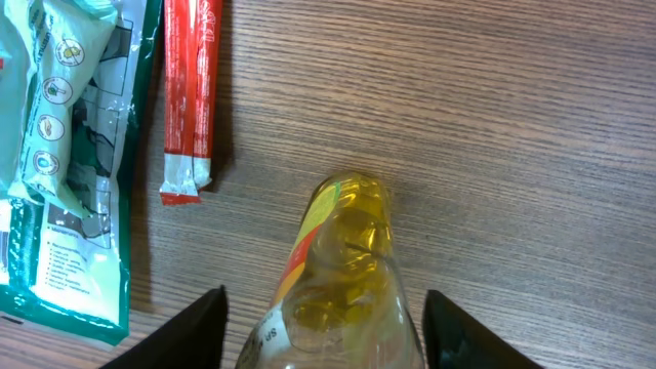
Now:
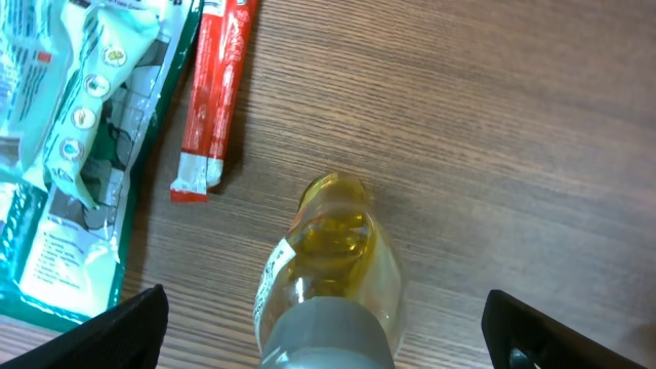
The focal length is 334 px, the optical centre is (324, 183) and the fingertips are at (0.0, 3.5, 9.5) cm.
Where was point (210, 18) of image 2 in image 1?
out of view
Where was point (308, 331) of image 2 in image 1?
out of view
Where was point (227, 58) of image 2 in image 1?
[198, 40]
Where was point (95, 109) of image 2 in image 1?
[61, 116]
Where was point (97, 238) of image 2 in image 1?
[96, 246]
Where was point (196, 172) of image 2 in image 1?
[182, 174]
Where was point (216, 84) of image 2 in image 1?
[191, 72]
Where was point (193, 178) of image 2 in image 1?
[180, 181]
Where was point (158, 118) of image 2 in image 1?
[136, 116]
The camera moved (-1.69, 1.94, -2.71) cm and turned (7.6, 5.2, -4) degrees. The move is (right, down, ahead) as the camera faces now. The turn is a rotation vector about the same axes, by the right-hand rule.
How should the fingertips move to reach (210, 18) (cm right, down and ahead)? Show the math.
In image 1: out of view, so can't triangulate
Depth ~ 19.5 cm
Right of the camera = (x - centre x) * depth / focal length = (210 - 324) * 19.5 / 334 = -6.7 cm
Down from the camera = (y - centre y) * depth / focal length = (18 - 183) * 19.5 / 334 = -9.6 cm
From the fingertips = (right, down, depth) - fingertips = (-6.7, -9.6, 19.5) - (0.0, 3.5, 9.5) = (-6.7, -13.1, 10.0) cm
Is that point where the fingertips would close? no
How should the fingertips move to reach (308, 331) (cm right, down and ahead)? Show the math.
In image 1: out of view, so can't triangulate
Depth ~ 7.6 cm
Right of the camera = (x - centre x) * depth / focal length = (308 - 324) * 7.6 / 334 = -0.4 cm
Down from the camera = (y - centre y) * depth / focal length = (331 - 183) * 7.6 / 334 = 3.4 cm
From the fingertips = (right, down, depth) - fingertips = (-0.4, 3.4, 7.6) - (0.0, 3.5, 9.5) = (-0.4, -0.1, -1.9) cm
Is that point where the fingertips would close? yes
